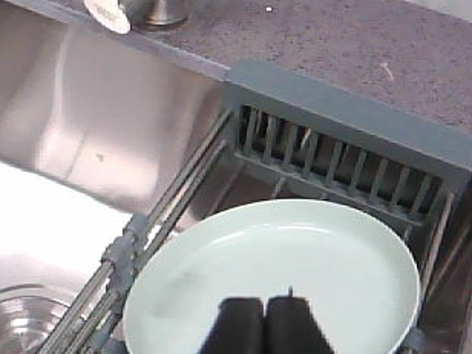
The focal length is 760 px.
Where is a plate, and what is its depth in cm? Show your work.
Location: (327, 252)
Endpoints: (128, 297), (419, 288)
Span in the image = √((419 − 128)² + (297 − 288)²) = 291 px
Physical span ≈ 17.9 cm
Depth = focal length × physical span ÷ span in the image = 760 × 17.9 ÷ 291 = 46.7 cm
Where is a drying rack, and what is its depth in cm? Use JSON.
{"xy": [290, 134], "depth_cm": 57.3}
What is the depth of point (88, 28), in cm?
59.6
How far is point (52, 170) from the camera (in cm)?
69.7
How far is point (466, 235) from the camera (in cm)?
52.2
